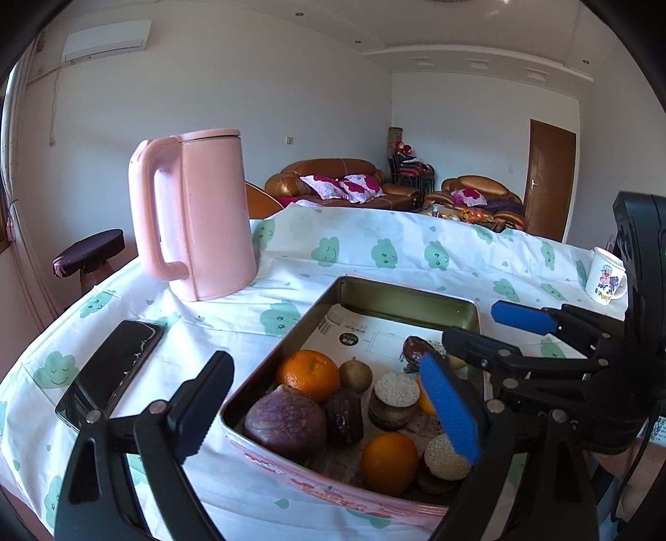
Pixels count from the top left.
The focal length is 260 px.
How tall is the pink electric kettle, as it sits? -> 196 mm.
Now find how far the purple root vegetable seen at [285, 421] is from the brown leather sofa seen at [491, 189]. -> 4197 mm.
